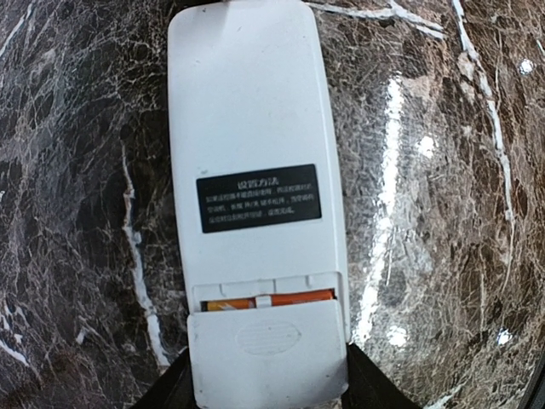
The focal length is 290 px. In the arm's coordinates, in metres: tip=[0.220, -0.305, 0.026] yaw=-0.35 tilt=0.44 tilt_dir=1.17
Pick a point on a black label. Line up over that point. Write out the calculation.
Black label: at (273, 196)
Spot straight below the gripper: (272, 360)
Gap right in the picture ≈ 0.002 m
Gap up in the picture ≈ 0.057 m
Picture right, in the arm's axes = (cos(yaw), sin(yaw)) = (cos(-0.35), sin(-0.35)) = (0.939, -0.343)
Picture up, in the arm's axes = (-sin(yaw), cos(yaw)) = (0.343, 0.939)
Move = gap right × picture right + gap up × picture up = 0.002 × (0.939, -0.343) + 0.057 × (0.343, 0.939) = (0.021, 0.053) m
Goal = tip + move = (0.220, -0.305) + (0.021, 0.053) = (0.241, -0.252) m
Distance to move = √(0.021² + 0.053²) = 0.057 m
Lined up before moving (within 0.02 m)? 0.057 ≥ 0.02, so no
